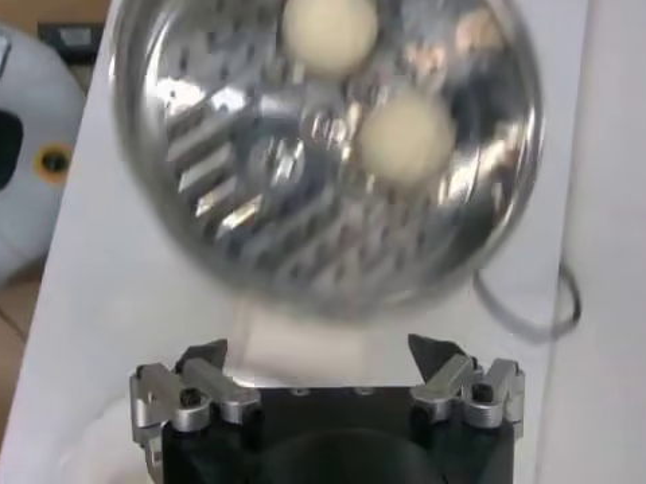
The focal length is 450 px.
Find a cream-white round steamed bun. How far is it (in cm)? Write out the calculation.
Pixel: (329, 15)
Endpoints: (283, 33), (377, 33)
Size in the image = 377 − 283 = 94 px
Real size ≈ 7.2 cm
Distance = focal length × real size / size in the image = 450 × 7.2 / 94 = 34.5 cm
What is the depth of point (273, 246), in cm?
34.6
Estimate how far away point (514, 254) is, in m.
0.544
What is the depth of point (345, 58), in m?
0.332
